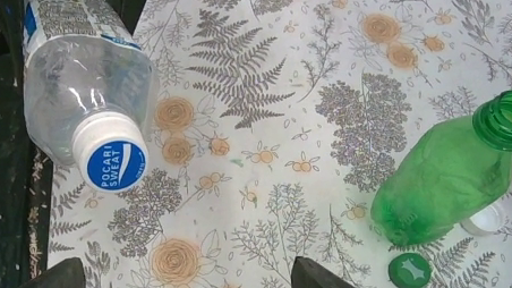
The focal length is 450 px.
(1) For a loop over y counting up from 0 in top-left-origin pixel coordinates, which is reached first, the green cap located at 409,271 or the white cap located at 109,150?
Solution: The white cap.
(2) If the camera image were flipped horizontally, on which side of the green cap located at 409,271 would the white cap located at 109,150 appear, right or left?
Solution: Right.
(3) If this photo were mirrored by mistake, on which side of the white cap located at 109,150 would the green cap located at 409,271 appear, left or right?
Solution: Left.
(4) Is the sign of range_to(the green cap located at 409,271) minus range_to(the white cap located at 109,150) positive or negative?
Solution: Positive.
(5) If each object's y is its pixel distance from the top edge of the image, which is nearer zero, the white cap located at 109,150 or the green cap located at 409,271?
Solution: The white cap.
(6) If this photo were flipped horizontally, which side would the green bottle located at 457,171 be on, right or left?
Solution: Left.
